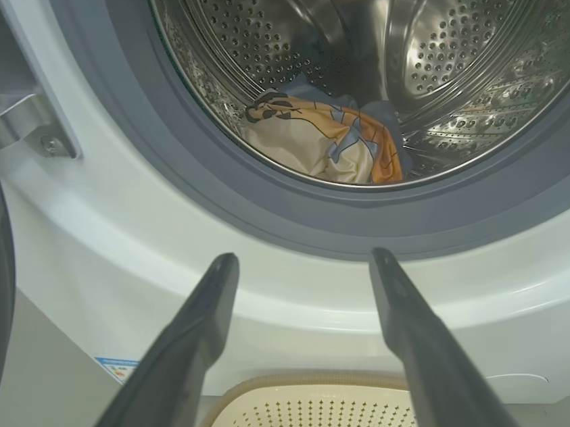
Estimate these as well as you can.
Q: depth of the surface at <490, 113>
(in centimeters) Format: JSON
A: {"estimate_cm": 43.0}
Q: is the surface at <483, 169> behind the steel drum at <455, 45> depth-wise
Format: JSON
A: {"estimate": false}
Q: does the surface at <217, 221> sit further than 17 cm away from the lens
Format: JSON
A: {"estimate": true}
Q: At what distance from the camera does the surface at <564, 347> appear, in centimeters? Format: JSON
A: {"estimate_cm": 29.1}
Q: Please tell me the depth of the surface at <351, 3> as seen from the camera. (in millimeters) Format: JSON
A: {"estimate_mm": 423}
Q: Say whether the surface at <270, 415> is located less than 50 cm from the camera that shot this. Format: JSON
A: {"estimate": true}
